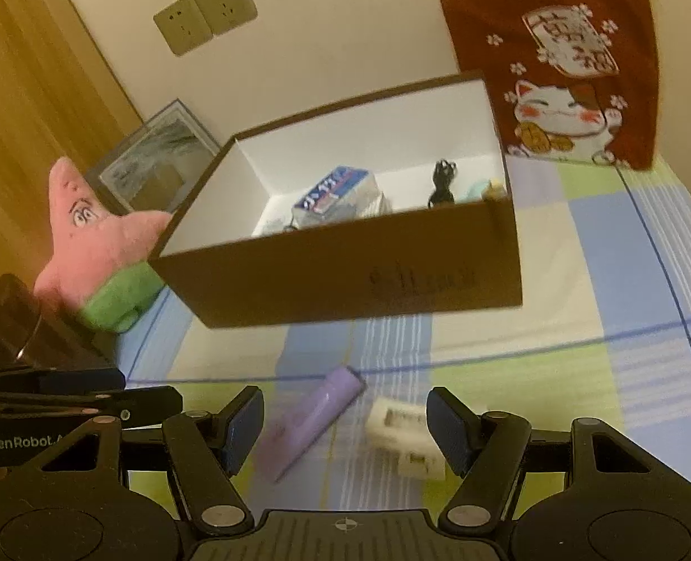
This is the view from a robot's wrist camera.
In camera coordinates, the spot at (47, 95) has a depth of 491 mm.
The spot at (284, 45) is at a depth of 588 mm.
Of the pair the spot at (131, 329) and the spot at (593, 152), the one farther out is the spot at (131, 329).
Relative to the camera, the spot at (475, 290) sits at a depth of 333 mm.
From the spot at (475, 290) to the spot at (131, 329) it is 452 mm.
